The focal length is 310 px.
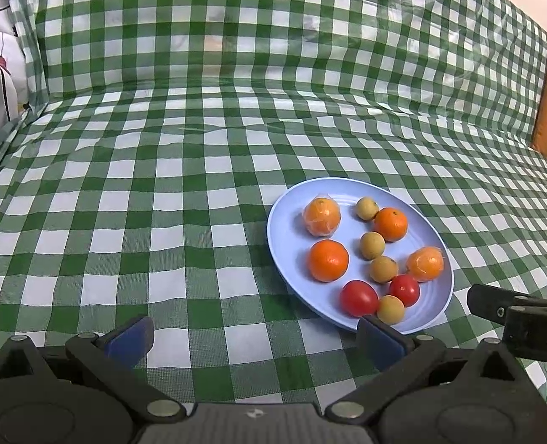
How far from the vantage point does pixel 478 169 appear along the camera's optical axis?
1.773ft

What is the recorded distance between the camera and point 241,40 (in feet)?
1.71

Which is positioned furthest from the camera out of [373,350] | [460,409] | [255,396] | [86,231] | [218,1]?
[218,1]

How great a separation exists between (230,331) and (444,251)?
0.24 metres

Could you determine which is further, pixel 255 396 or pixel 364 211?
pixel 364 211

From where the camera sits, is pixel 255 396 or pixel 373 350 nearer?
pixel 373 350

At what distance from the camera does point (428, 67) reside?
61.2cm

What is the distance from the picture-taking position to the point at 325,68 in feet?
1.94

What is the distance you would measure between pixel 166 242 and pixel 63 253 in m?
0.11

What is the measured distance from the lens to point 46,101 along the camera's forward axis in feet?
1.38

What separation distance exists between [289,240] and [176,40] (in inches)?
17.32

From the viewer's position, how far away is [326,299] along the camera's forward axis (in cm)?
26.8

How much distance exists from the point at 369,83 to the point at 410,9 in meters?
0.22

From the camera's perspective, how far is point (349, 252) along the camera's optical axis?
0.32 meters

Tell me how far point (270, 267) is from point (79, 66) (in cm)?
51.2

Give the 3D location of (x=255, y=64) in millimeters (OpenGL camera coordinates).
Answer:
(-32, 306, -552)

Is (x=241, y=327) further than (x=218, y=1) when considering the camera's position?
No

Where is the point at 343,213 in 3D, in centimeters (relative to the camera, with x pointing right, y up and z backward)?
(8.0, 1.0, -35.5)

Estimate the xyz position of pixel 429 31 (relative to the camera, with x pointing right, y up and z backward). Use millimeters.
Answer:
(368, 448, -565)

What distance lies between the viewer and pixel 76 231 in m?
0.28

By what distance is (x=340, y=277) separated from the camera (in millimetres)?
277

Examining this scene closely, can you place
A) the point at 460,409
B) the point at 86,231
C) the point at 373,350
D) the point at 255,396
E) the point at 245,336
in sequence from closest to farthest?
the point at 460,409 → the point at 373,350 → the point at 255,396 → the point at 245,336 → the point at 86,231

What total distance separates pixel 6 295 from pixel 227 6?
0.56m
